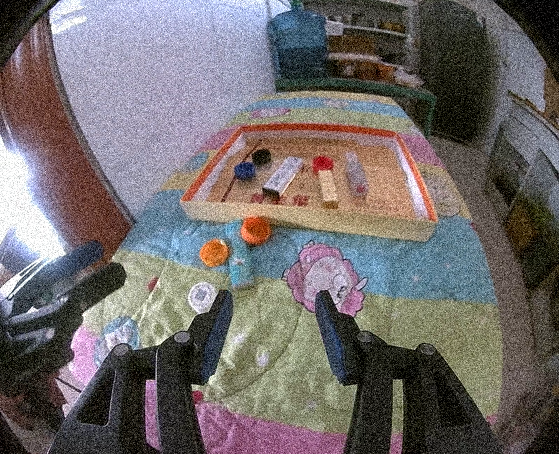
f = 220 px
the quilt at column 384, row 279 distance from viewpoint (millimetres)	184
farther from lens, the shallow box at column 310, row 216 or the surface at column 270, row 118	surface at column 270, row 118
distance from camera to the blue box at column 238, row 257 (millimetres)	211
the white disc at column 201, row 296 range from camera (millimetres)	188
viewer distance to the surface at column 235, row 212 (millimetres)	237
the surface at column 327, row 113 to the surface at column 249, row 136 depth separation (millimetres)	76
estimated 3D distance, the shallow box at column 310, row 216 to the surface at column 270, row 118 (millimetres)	384
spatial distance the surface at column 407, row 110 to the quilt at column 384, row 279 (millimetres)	2434
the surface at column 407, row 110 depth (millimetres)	1677
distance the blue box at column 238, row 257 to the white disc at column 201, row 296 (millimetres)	54
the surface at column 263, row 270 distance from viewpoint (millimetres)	209
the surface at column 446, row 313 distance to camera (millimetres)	149
